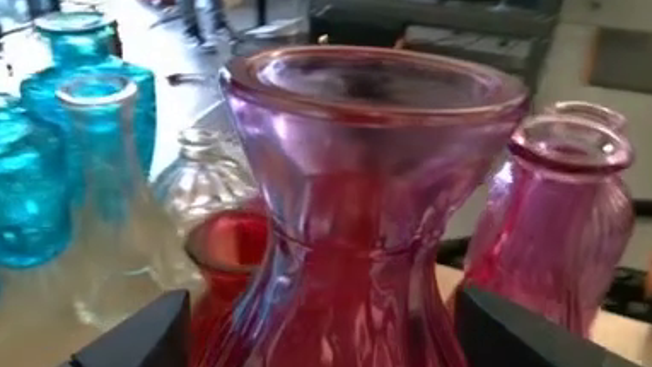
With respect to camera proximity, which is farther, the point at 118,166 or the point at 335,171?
the point at 118,166

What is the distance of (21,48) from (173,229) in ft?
12.41

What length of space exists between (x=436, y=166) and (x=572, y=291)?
19.4cm

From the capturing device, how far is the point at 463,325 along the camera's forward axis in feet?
0.31

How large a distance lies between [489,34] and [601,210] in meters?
2.87

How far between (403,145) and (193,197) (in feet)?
0.79

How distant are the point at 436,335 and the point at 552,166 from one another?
155 mm

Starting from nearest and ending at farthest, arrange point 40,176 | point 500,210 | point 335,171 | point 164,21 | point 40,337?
point 335,171 → point 500,210 → point 40,337 → point 40,176 → point 164,21

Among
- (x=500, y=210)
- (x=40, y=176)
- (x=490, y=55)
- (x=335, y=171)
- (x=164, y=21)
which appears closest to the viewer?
(x=335, y=171)

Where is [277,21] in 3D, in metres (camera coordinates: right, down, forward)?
(-0.362, -1.166, 4.053)

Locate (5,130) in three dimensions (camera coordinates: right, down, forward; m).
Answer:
(-0.177, -0.030, 0.292)

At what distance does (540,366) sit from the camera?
7.5 cm

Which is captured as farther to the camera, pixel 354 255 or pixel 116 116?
pixel 116 116

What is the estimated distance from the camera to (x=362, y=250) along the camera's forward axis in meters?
0.09

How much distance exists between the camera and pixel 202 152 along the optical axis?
0.31 m

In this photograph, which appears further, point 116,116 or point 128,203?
point 128,203

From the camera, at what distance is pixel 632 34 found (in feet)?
14.43

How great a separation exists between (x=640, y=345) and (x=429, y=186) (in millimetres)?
276

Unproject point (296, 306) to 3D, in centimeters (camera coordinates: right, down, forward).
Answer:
(-0.5, 2.0, 8.8)

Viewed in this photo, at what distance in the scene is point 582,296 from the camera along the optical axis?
0.25 m

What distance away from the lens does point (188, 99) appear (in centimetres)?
317.6

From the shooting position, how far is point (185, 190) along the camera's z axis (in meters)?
0.30

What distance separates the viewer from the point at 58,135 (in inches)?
12.36
